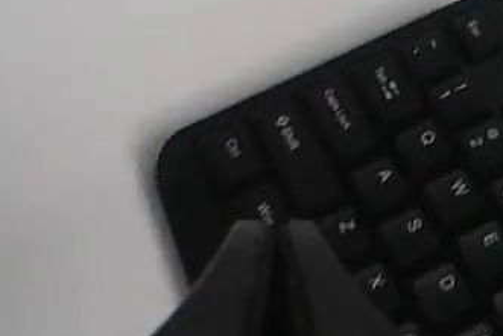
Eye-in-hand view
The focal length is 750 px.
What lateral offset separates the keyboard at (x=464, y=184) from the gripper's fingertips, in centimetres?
Right: 6.4 cm
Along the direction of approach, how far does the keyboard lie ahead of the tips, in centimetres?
11.5 cm
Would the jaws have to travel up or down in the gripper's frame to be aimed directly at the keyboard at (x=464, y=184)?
Down
